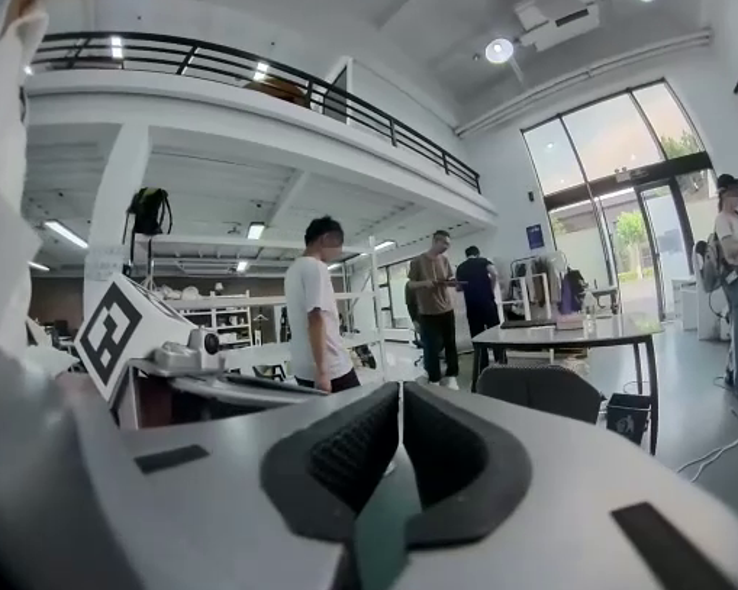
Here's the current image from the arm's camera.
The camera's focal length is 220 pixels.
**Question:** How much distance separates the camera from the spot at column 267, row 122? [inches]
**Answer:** 61 in

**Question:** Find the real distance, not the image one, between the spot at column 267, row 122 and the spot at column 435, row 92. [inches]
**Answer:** 177 in

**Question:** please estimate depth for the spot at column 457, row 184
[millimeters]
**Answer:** 3173 mm

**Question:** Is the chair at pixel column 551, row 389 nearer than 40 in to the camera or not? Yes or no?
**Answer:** Yes

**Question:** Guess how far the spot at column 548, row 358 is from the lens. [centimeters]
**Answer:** 244 cm

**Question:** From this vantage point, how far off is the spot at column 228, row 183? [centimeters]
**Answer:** 240 cm

